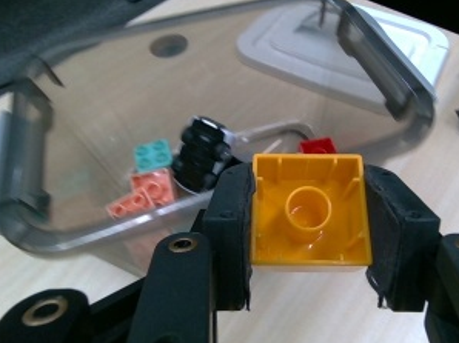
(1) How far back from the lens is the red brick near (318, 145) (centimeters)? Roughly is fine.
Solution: 31 cm
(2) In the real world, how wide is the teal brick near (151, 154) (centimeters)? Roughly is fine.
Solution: 3 cm
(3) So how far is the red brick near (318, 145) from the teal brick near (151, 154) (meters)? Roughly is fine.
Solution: 0.15 m
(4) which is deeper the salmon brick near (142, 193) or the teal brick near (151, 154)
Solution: the teal brick
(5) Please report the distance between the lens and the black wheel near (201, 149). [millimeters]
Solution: 286 mm
